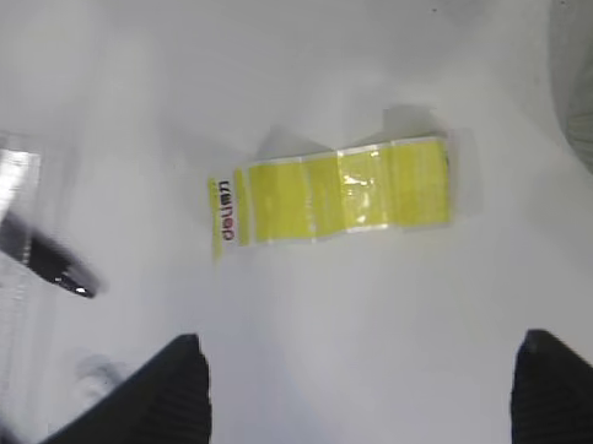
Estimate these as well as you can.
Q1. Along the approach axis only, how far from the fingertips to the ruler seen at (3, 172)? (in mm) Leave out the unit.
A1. 144

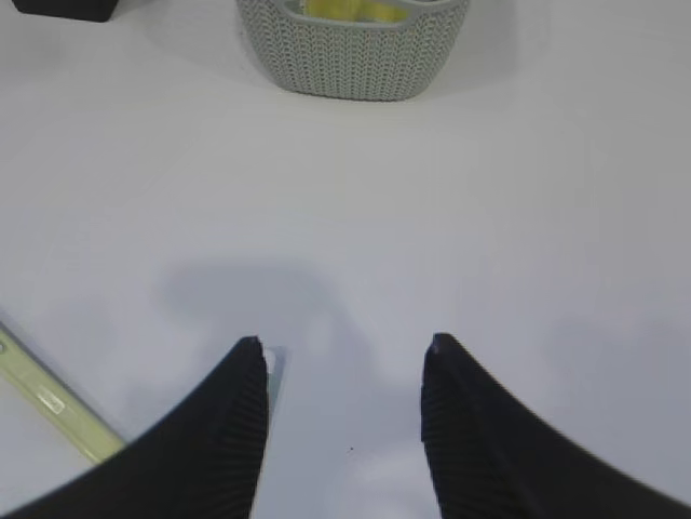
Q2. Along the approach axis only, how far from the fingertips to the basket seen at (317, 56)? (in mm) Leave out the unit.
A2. 254

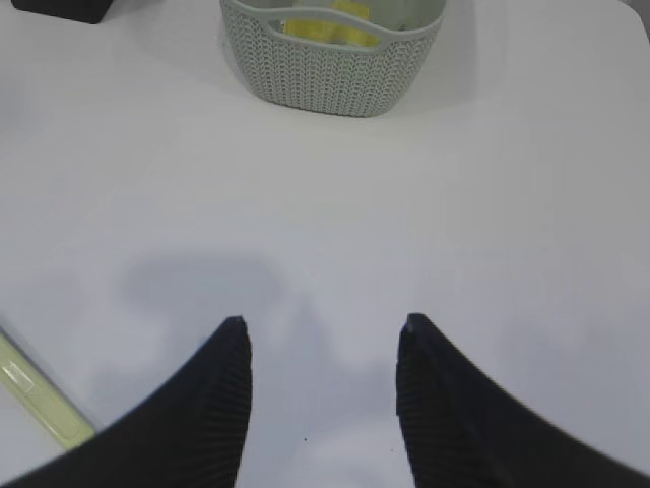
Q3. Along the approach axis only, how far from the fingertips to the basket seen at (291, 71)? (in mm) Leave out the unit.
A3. 259

